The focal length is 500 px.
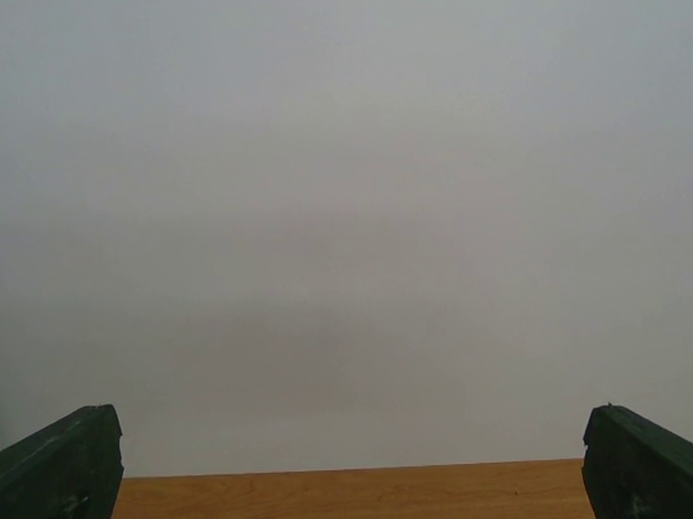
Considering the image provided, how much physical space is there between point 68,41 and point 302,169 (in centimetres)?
18.7

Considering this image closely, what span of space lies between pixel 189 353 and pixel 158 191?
0.167 metres

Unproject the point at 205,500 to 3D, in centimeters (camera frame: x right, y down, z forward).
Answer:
(-15.2, 26.1, 54.1)

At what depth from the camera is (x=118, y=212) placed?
1.345 ft

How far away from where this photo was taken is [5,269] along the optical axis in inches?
16.88

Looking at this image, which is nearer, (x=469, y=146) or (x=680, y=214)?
(x=469, y=146)

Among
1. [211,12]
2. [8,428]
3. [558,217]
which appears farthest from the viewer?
[8,428]

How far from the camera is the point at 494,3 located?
35.7 centimetres

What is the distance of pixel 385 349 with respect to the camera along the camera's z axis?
0.499 meters

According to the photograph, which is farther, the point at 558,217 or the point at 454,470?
the point at 454,470

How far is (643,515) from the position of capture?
80 millimetres

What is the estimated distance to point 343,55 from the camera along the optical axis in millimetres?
365

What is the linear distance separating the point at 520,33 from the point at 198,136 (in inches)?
9.96

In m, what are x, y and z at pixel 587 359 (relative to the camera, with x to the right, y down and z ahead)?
(0.255, 0.106, 0.527)

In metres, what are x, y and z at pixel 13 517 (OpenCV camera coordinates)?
(-0.044, 0.034, 0.067)

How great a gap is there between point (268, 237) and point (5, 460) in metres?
0.364

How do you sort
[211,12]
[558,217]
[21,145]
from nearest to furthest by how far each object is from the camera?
[211,12]
[21,145]
[558,217]

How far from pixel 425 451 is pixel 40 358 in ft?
1.366

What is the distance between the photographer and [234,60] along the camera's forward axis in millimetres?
361

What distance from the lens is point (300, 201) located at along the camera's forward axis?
1.363 feet

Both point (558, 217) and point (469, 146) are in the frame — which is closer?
point (469, 146)

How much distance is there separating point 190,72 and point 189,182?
0.085 m

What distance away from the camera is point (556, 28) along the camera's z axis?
0.367m
